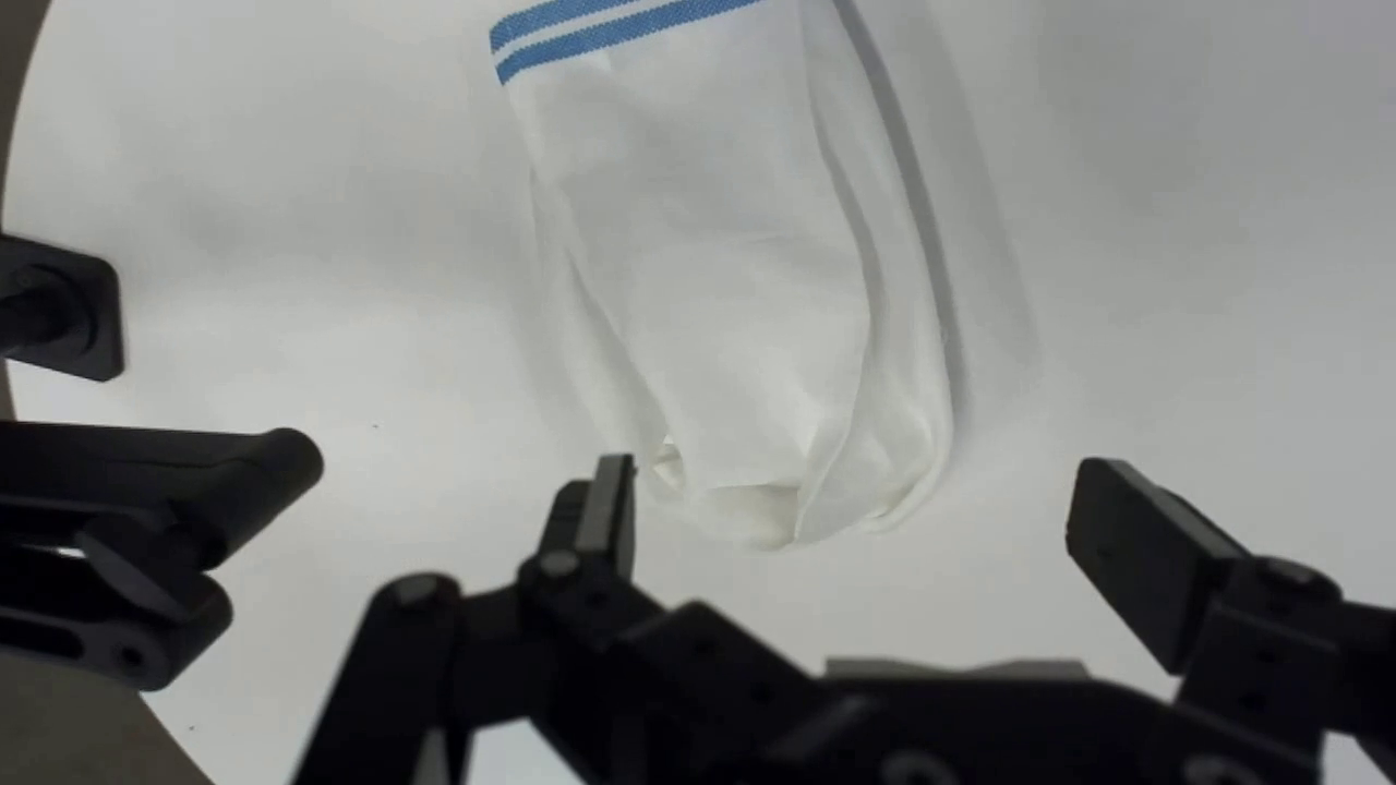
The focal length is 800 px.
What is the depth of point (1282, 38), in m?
0.338
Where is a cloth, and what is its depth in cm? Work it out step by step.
Location: (738, 298)
Edge pixels: (539, 294), (914, 221)
Apparent size = √((914 − 539)² + (294 − 221)²) = 382 px
Real size ≈ 17.7 cm
Distance = focal length × real size ÷ apparent size = 800 × 17.7 ÷ 382 = 37.1 cm
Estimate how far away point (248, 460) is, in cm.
26.3
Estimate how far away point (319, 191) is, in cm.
42.2
